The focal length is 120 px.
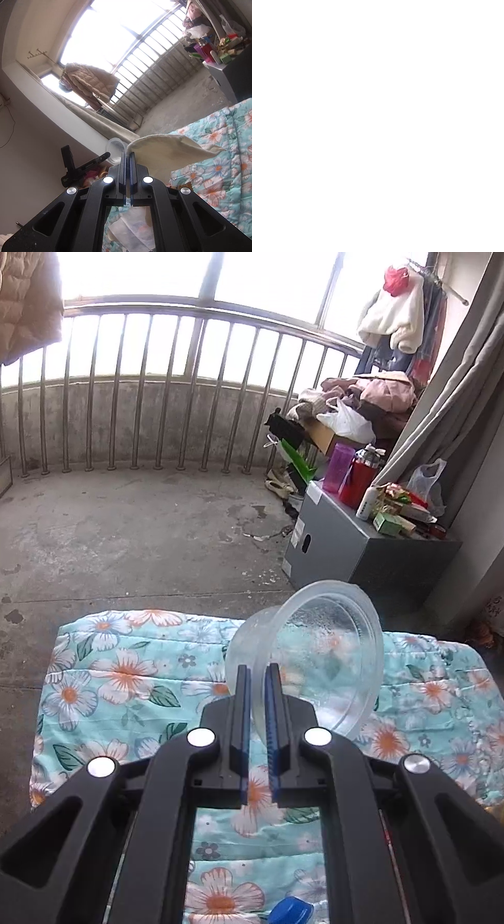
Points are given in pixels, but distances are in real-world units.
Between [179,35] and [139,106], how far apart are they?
159.3 cm

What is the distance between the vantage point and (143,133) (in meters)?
1.96

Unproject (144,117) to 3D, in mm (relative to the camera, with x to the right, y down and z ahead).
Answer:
(369, -182, 2387)

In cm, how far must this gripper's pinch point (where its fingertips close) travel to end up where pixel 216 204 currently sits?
22.3

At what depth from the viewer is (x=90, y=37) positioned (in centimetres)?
181.4

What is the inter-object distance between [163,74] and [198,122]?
180.5 centimetres

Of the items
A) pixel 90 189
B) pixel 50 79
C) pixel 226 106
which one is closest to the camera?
pixel 90 189

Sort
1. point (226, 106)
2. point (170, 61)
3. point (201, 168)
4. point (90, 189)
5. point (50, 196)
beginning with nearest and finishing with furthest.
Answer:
1. point (90, 189)
2. point (201, 168)
3. point (226, 106)
4. point (50, 196)
5. point (170, 61)

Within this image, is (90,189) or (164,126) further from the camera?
(164,126)

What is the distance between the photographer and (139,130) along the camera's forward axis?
213.3 centimetres

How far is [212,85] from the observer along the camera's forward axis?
1096mm

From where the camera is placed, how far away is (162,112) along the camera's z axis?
1.83 m

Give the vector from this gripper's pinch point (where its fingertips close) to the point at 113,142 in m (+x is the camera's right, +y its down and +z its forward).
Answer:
(-0.045, 0.016, 0.262)

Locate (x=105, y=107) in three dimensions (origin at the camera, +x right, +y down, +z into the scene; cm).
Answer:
(-34.7, -29.5, 193.4)

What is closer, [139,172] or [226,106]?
[139,172]

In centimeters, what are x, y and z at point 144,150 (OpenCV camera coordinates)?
(2.2, 2.8, 13.7)

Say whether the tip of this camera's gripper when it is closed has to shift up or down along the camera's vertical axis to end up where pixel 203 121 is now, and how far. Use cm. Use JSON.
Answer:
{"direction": "up", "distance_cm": 5.7}

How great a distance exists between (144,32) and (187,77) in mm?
1076

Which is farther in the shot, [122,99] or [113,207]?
[122,99]

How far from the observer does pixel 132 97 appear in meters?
2.33

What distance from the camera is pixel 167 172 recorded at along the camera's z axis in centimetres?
14.8

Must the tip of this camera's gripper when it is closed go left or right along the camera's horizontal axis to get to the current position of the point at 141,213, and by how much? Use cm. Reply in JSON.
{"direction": "right", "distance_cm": 3.2}

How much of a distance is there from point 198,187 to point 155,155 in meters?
0.20

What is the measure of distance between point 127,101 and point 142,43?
3.972ft

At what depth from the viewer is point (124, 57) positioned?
1.83m

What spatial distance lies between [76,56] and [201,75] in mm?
2423

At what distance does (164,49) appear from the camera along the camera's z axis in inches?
62.80
